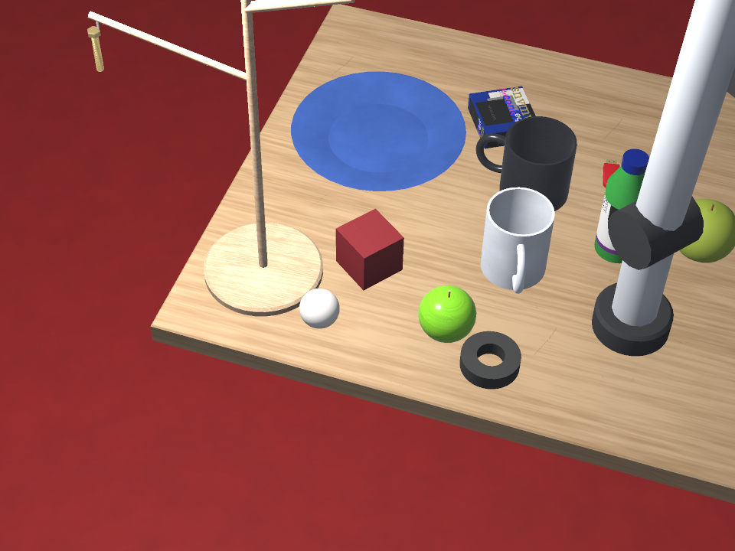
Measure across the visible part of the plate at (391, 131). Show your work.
True size ≈ 22.7 cm
Endpoints: (291, 131), (465, 131)
Size in the image = 465 - 291 = 174 px
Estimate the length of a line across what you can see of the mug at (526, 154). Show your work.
True size ≈ 12.1 cm
Endpoints: (480, 137), (572, 171)
Size in the image = √((572 - 480)² + (171 - 137)²) = 98 px
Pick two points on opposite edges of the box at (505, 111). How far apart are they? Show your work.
True size ≈ 7.9 cm
Endpoints: (471, 117), (531, 108)
Size in the image = √((531 - 471)² + (117 - 108)²) = 61 px
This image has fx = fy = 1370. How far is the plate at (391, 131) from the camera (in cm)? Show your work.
Distance = focal length × true size / size in the image = 1370 × 22.7 / 174 = 178.7 cm
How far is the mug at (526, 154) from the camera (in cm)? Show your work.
Distance = focal length × true size / size in the image = 1370 × 12.1 / 98 = 169.2 cm
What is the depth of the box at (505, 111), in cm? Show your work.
Distance = focal length × true size / size in the image = 1370 × 7.9 / 61 = 177.4 cm
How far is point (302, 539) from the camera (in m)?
2.263
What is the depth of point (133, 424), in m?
2.409
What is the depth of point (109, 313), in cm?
257.4
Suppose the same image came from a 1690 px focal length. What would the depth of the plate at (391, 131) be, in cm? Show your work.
Distance = focal length × true size / size in the image = 1690 × 22.7 / 174 = 220.5 cm
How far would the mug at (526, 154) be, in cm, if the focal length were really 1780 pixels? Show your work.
Distance = focal length × true size / size in the image = 1780 × 12.1 / 98 = 219.8 cm
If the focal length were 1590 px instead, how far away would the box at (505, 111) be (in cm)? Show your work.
Distance = focal length × true size / size in the image = 1590 × 7.9 / 61 = 205.9 cm
